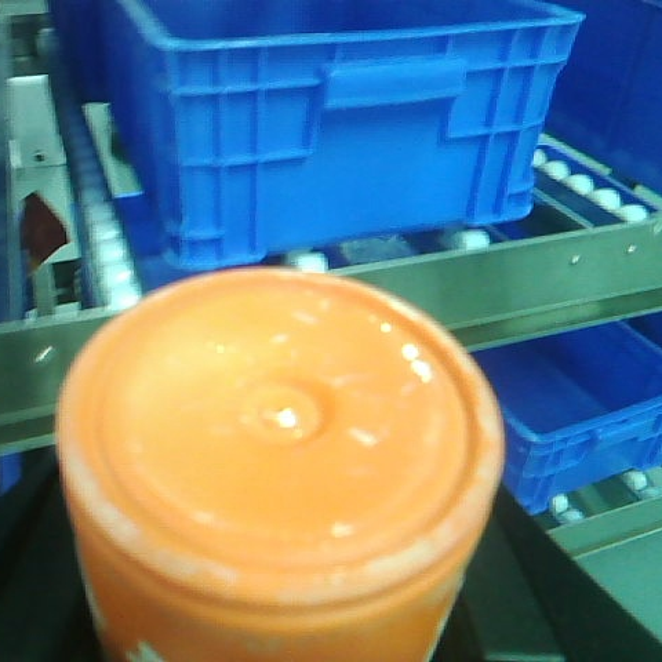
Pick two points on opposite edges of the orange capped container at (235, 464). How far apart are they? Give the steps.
Actual size ~ 5.1 cm
Edge pixels: (59, 464), (501, 464)
Size in pixels = 501 - 59 = 442 px
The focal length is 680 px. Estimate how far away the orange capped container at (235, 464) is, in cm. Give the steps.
Distance from the camera = focal length * actual size / size in pixels = 680 * 5.1 / 442 = 7.8 cm
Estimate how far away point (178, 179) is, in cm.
49.8
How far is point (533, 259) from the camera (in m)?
0.56
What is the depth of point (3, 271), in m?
0.51
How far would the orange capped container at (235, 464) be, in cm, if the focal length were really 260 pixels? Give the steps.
Distance from the camera = focal length * actual size / size in pixels = 260 * 5.1 / 442 = 3.0 cm
